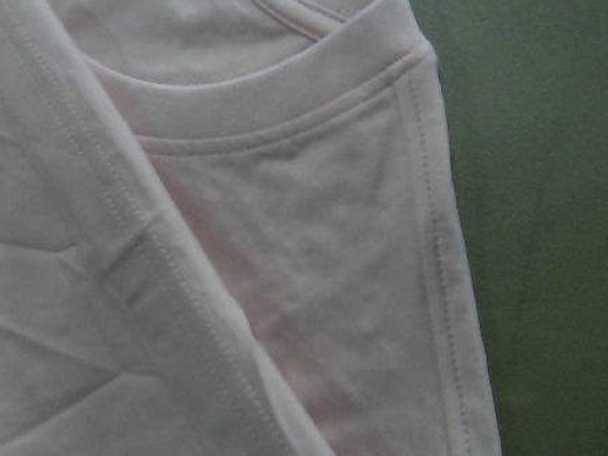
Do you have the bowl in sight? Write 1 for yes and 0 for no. 0
